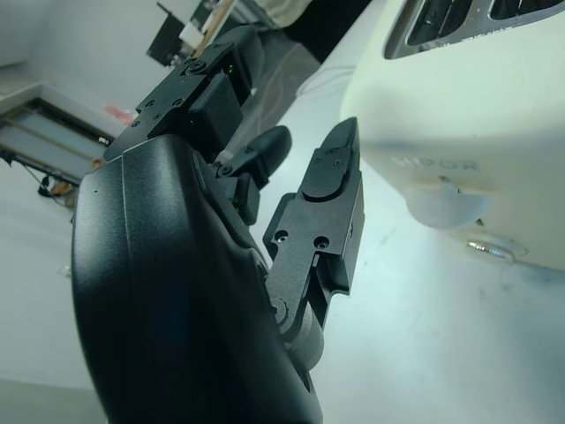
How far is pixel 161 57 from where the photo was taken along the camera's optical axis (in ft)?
6.825

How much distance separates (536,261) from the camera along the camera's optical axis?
0.521ft

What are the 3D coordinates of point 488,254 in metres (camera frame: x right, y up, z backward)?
(0.158, -0.037, -0.193)

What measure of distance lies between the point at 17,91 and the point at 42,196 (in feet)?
5.301

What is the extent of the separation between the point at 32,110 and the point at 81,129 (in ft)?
1.541

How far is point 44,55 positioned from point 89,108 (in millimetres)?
647

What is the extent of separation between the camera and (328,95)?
40.0 cm

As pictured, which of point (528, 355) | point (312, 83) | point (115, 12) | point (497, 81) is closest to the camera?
point (497, 81)

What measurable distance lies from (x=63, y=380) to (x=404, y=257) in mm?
1753

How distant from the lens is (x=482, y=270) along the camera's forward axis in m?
0.193

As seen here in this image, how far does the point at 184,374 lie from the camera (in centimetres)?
3.2

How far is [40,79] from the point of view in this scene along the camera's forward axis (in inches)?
112.63

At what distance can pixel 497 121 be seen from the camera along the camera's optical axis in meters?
0.083

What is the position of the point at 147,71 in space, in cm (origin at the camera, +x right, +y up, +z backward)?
(-139.3, 145.2, -285.9)

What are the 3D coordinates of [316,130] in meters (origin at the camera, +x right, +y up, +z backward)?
(0.061, 0.112, -0.392)

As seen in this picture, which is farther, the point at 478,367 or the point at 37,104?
the point at 37,104

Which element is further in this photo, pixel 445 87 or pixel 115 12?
pixel 115 12

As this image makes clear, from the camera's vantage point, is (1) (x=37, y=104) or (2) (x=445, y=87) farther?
(1) (x=37, y=104)

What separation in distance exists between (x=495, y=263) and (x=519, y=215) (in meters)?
0.098

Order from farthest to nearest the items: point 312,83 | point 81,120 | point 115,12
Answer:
point 81,120
point 115,12
point 312,83

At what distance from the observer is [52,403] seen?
1177 mm

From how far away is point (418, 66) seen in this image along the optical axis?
11.3cm

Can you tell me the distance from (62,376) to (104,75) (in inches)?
114.38
